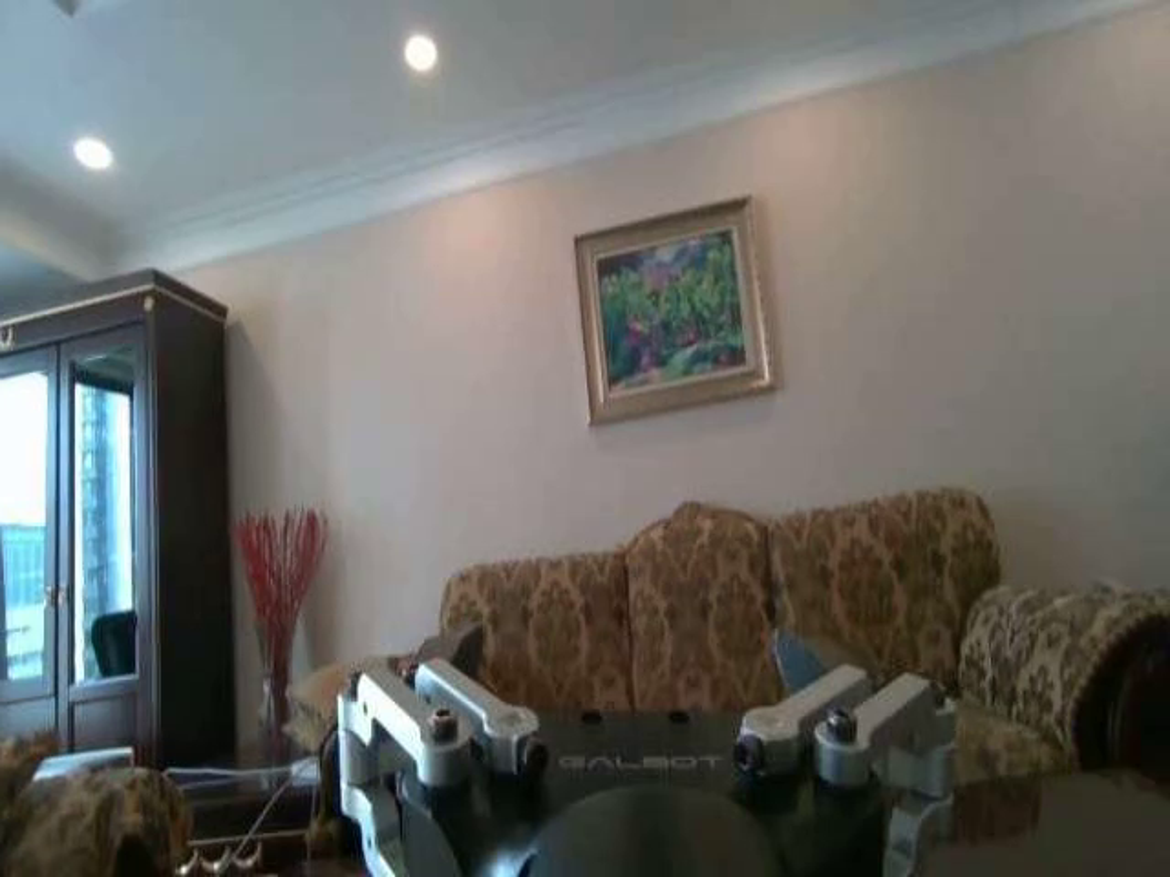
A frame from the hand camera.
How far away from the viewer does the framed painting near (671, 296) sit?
8.6ft
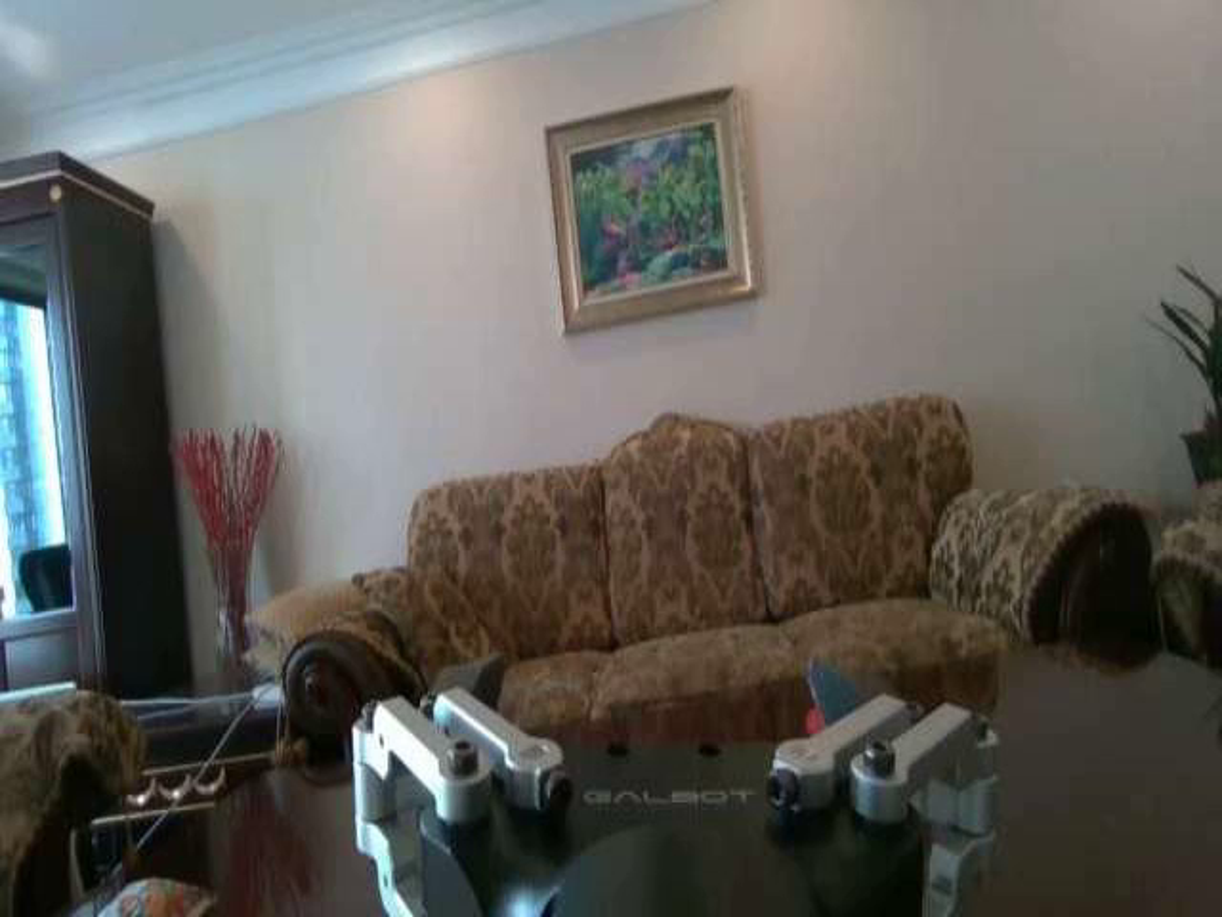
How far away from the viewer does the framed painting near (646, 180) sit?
8.4ft
